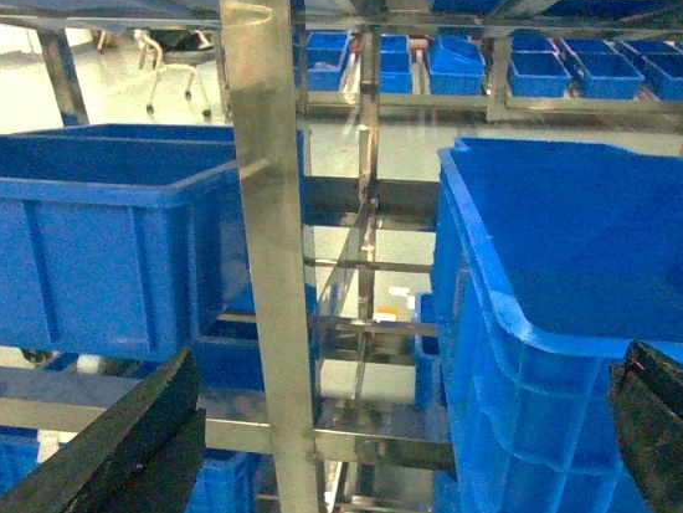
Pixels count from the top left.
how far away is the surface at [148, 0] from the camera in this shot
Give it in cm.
It's roughly 65.6 centimetres from the lens.
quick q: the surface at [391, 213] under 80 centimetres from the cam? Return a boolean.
false
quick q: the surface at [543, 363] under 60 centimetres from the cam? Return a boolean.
true
